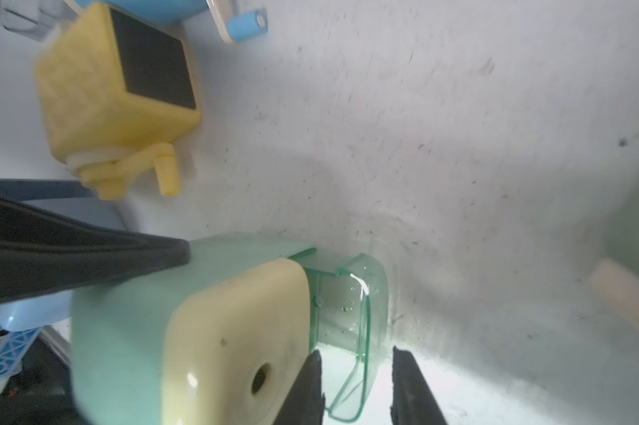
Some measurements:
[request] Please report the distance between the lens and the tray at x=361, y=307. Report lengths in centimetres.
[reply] Somewhere near 14 cm.
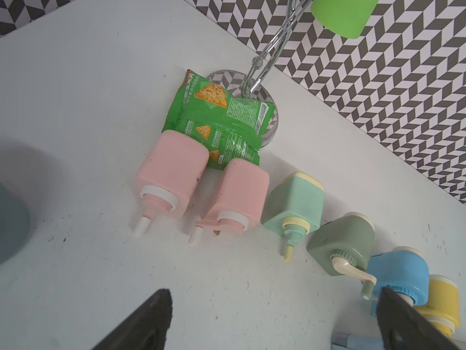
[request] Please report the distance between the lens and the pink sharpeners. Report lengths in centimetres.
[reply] Somewhere near 22 cm.
